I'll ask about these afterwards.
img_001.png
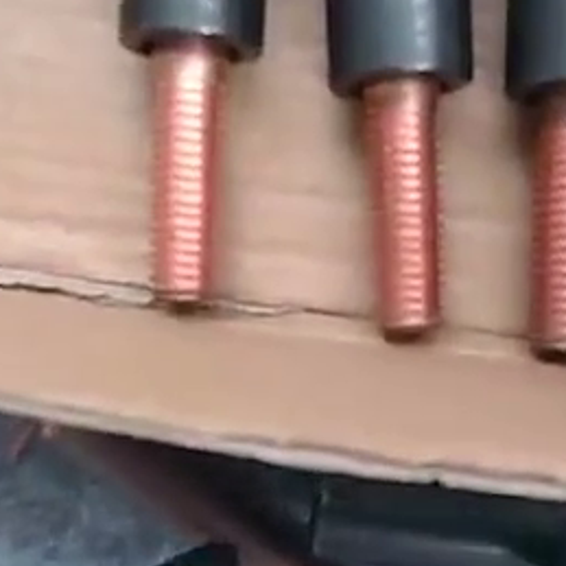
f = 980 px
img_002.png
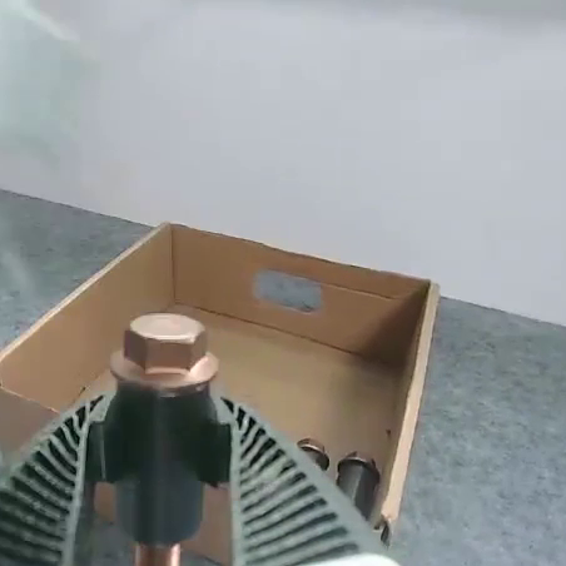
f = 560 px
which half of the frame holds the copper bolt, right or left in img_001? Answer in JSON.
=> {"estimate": "right"}
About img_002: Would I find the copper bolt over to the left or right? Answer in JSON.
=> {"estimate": "left"}
